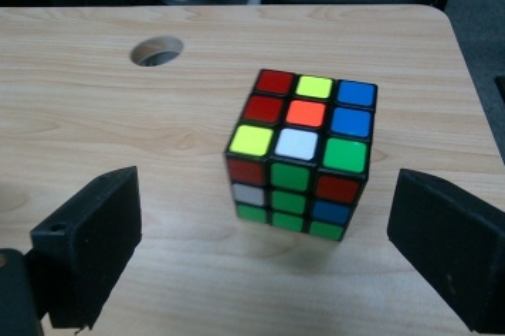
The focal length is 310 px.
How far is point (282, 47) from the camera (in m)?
0.261
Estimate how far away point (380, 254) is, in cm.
14.7
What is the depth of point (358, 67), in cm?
23.4
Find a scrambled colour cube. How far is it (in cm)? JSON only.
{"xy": [300, 162], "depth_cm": 11.5}
